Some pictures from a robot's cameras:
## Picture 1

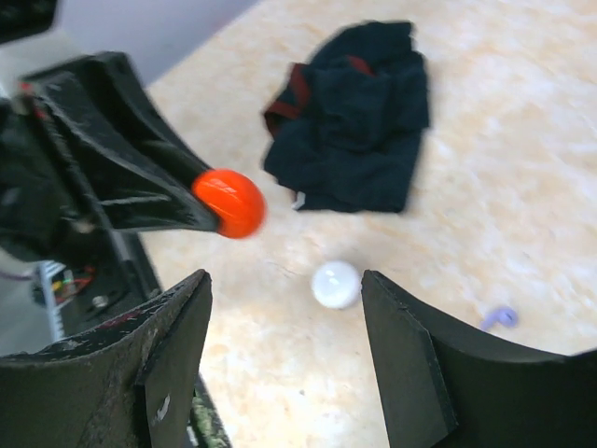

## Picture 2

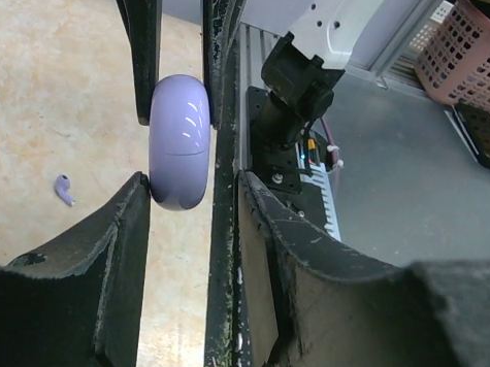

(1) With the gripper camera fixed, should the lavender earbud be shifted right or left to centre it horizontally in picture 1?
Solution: left
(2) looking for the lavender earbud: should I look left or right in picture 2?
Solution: left
